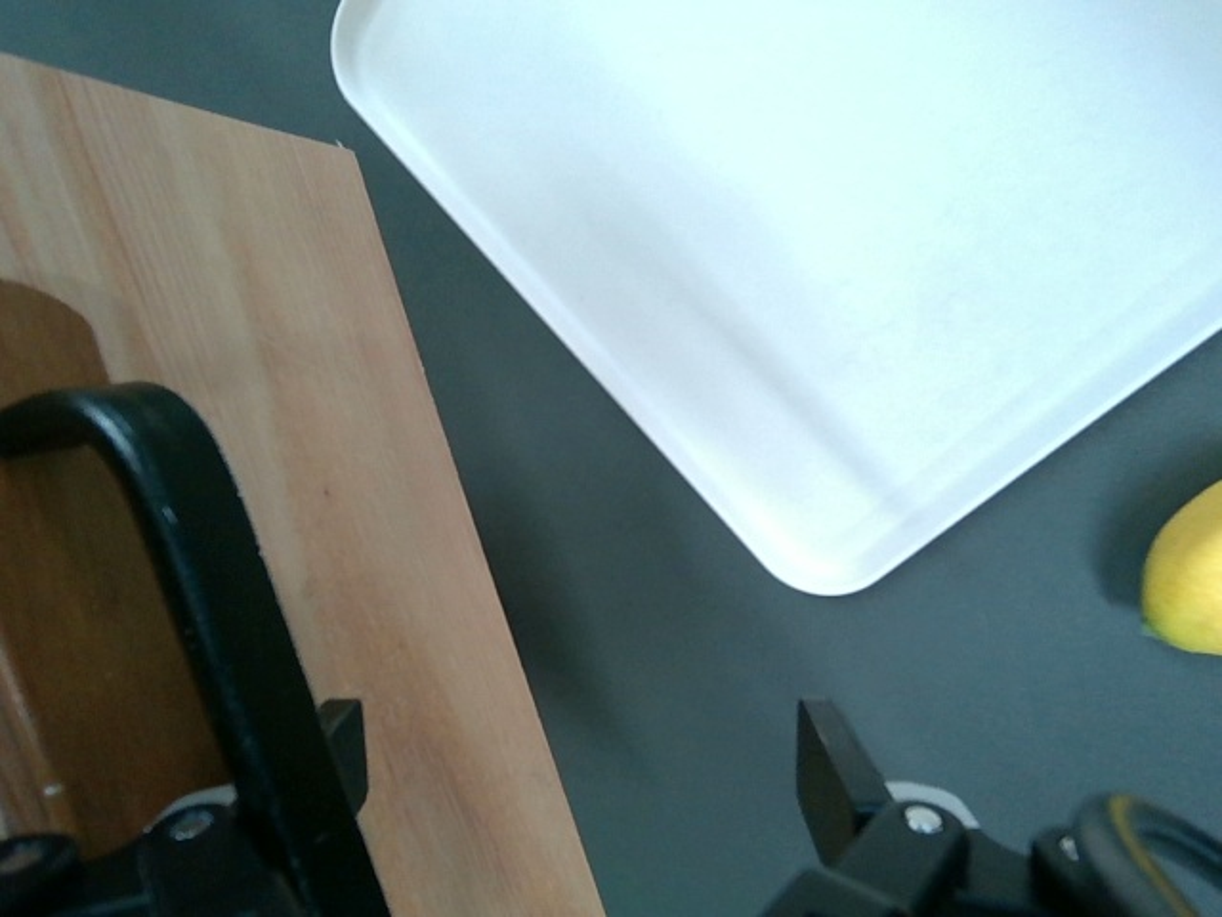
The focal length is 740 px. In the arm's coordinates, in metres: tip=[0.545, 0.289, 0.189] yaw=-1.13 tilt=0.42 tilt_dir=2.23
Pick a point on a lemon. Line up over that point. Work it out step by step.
Lemon: at (1180, 581)
Spot straight below the gripper: (777, 483)
Error right in the picture ≈ 0.151 m
Error up in the picture ≈ -0.018 m
Picture right, in the arm's axes = (cos(yaw), sin(yaw)) = (cos(-1.13), sin(-1.13)) = (0.427, -0.904)
Picture up, in the arm's axes = (-sin(yaw), cos(yaw)) = (0.904, 0.427)
Move = error right × picture right + error up × picture up = 0.151 × (0.427, -0.904) + (-0.018) × (0.904, 0.427) = (0.048, -0.144) m
Goal = tip + move = (0.545, 0.289) + (0.048, -0.144) = (0.593, 0.145) m
Distance to move = √(0.048² + (-0.144)²) = 0.152 m
Lined up to begin with (within 0.02 m)? 0.152 ≥ 0.02, so no
